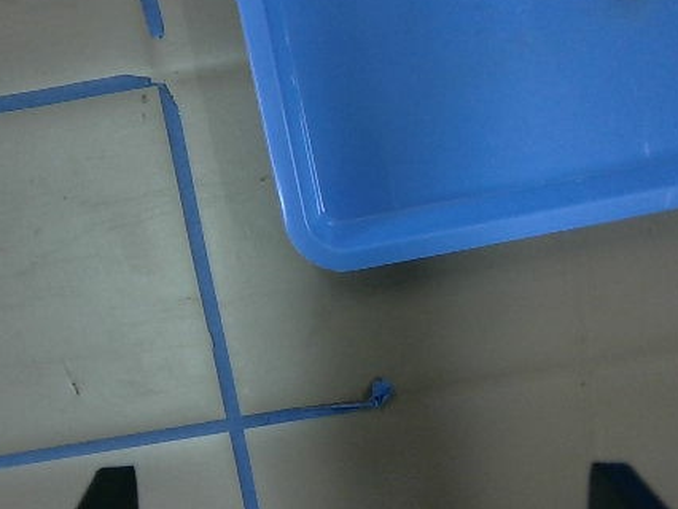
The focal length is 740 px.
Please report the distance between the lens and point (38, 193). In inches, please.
18.3 inches, roughly.
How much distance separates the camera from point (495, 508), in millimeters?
Roughly 543 millimeters from the viewpoint.
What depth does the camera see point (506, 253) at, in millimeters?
Looks like 490 millimeters.
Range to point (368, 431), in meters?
0.522 meters from the camera.
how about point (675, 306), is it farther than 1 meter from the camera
No
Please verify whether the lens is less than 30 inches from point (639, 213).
Yes
